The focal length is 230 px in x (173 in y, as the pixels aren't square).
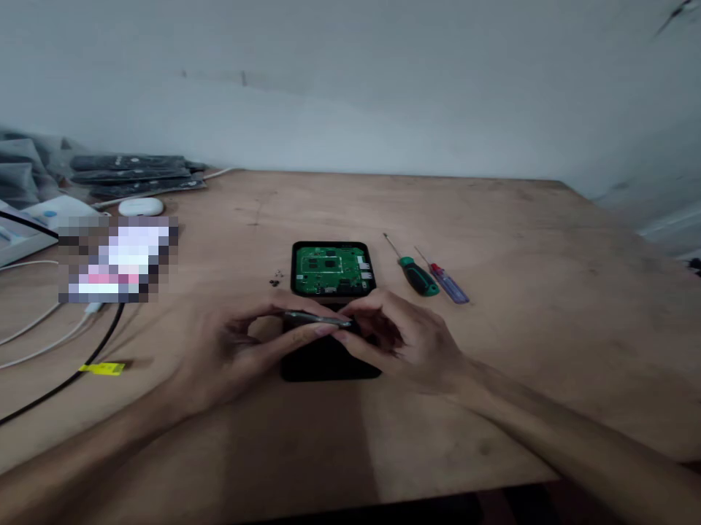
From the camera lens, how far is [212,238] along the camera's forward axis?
33.0 cm

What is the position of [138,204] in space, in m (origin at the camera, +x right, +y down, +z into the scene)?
(-0.328, -0.119, 0.321)

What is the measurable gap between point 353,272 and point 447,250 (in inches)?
6.88

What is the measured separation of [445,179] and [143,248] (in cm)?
61.1

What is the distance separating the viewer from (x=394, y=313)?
0.623 ft

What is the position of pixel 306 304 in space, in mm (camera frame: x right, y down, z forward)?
(-34, 42, 172)

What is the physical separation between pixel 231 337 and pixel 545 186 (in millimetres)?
760

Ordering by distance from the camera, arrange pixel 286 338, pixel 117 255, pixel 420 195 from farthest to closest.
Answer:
pixel 420 195
pixel 117 255
pixel 286 338

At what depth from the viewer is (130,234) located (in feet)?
0.92

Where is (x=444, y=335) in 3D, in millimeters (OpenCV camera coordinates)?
(74, 78, 193)

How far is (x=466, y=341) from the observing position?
0.29 meters

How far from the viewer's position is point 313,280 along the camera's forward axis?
0.30 m

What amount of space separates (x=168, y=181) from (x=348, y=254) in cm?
35.0

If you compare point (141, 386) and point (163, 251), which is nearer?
point (141, 386)

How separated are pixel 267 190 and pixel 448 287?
38.2 cm

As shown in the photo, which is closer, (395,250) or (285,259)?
(285,259)

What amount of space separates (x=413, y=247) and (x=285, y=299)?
0.901 feet

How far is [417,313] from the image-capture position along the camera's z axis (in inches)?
7.59

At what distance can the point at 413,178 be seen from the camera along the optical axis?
0.54m

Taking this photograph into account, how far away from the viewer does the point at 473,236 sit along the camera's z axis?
42.8cm

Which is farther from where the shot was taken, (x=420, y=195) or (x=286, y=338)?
(x=420, y=195)

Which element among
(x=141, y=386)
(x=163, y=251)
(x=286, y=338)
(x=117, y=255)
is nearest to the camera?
(x=286, y=338)

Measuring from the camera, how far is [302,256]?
0.33 meters
